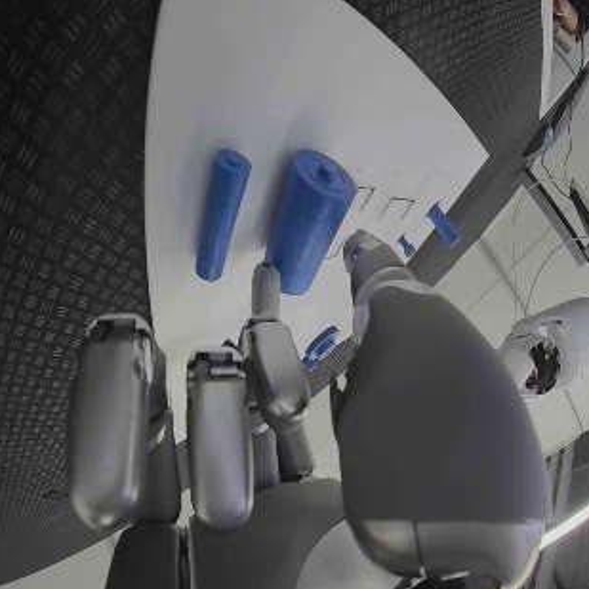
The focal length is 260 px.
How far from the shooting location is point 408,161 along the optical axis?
0.184 metres

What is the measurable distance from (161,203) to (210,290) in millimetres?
64

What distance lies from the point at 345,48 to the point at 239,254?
10.2 centimetres

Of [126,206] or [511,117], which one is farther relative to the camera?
[511,117]

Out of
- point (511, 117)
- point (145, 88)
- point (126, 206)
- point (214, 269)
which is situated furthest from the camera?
point (511, 117)

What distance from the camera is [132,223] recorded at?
9.8 centimetres

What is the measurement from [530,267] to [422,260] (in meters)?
1.357

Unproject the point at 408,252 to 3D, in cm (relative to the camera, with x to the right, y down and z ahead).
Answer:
(12.8, -4.0, 27.0)

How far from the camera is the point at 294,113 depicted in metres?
0.105

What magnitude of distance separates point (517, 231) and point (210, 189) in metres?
1.780

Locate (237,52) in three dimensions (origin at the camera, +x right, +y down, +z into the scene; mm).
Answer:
(-21, -67, 74)

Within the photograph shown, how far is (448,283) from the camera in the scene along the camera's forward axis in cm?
151.6

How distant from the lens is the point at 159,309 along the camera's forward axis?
5.29 inches

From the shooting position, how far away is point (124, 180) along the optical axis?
84 millimetres

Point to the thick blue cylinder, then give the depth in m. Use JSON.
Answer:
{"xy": [311, 220], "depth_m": 0.117}

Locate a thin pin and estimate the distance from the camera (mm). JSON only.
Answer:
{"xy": [222, 214], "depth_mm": 101}

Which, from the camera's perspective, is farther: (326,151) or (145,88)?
(326,151)

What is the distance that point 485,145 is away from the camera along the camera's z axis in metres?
0.260

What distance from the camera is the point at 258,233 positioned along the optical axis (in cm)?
14.7
